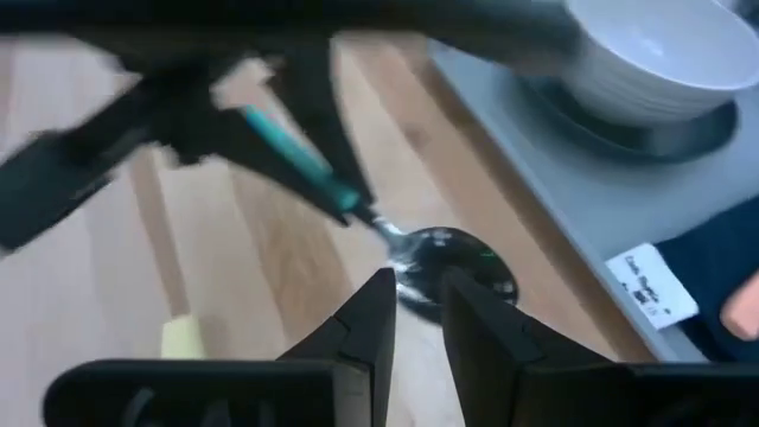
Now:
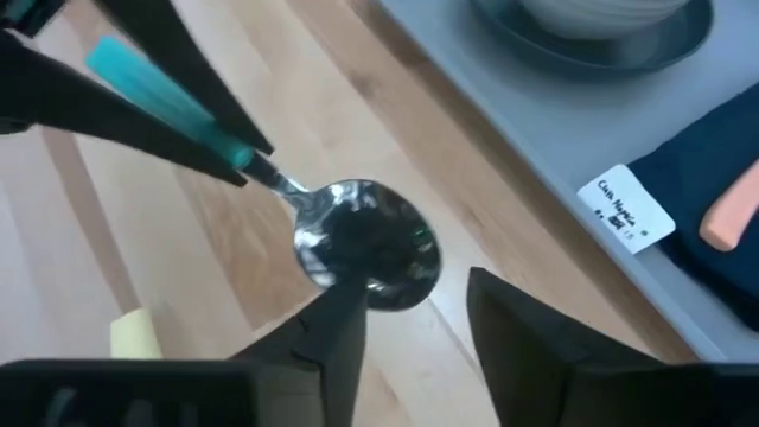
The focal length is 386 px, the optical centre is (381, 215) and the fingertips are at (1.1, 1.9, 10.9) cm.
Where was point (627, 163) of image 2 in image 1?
[655, 242]
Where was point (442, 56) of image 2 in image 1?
[492, 122]
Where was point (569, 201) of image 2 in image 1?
[598, 269]
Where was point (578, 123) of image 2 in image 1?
[609, 199]
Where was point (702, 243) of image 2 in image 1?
[723, 329]
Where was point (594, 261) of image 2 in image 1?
[617, 331]
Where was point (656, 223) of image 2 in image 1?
[679, 304]
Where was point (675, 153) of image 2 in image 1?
[700, 240]
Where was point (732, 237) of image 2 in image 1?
[752, 328]
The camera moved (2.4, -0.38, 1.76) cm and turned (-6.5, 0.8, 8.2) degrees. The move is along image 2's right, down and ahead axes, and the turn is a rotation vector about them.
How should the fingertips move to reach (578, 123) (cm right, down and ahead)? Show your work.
Match in image 1: (609, 199)
Lens distortion: small
Corrected for the turn = (609, 199) rotated by (6.5, -0.8, -8.2) degrees = (598, 123)
Shift in x = 598 - 578 = 20 px
Pixels from centre = 598 - 381 = 217 px
Depth = (focal length · move right - pixels from centre · move ahead) / shift = (386 · 2.4 - 217 · 1.76) / 20 = (926.4 - 381.92) / 20 = 544.48 / 20 = 27.2 cm
Right of the camera = (x - centre x) · depth / focal length = (578 - 381) · 27.2 / 386 = 13.9 cm
Down from the camera = (y - centre y) · depth / focal length = (123 - 215) · 27.2 / 386 = -6.5 cm
From the fingertips = (right, down, depth) - fingertips = (13.9, -6.5, 27.2) - (1.1, 1.9, 10.9) = (12.8, -8.4, 16.3) cm
Between the fingers? no
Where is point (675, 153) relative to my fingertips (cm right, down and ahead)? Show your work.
Match in image 1: (700, 240)
Lens distortion: small
Corrected for the turn = (700, 240) rotated by (6.5, -0.8, -8.2) degrees = (690, 151)
Shift in x = 690 - 675 = 15 px
Pixels from centre = 690 - 381 = 309 px
Depth = (focal length · move right - pixels from centre · move ahead) / shift = (386 · 2.4 - 309 · 1.76) / 15 = (926.4 - 543.84) / 15 = 382.56 / 15 = 25.5 cm
Right of the camera ≈ 19.7 cm
Down from the camera ≈ -4.1 cm
From the fingertips = (right, down, depth) - fingertips = (19.7, -4.1, 25.5) - (1.1, 1.9, 10.9) = (18.6, -6.0, 14.6) cm
Between the fingers? no
